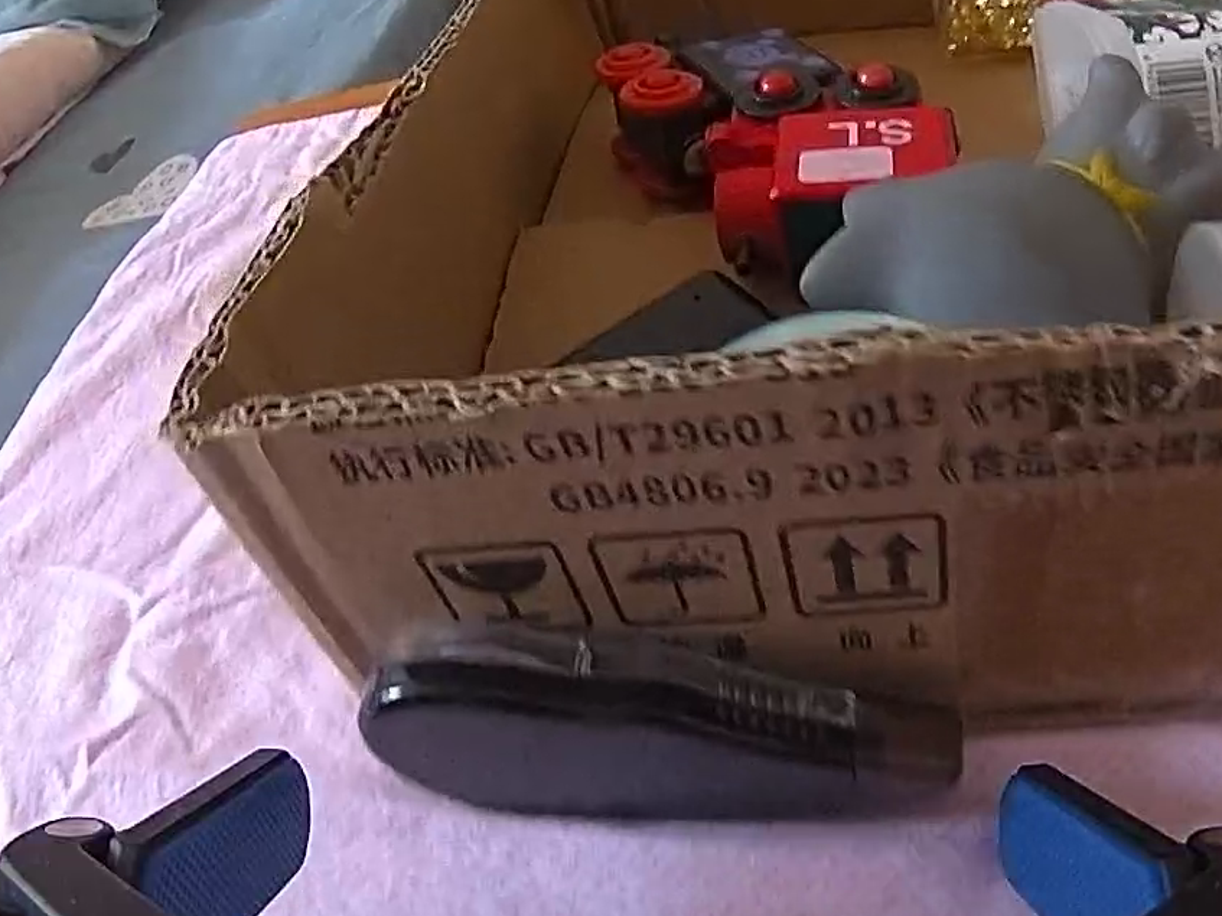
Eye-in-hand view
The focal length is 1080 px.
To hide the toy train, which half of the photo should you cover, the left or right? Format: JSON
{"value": "right"}
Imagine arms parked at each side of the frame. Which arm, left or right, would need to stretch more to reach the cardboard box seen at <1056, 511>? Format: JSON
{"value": "left"}
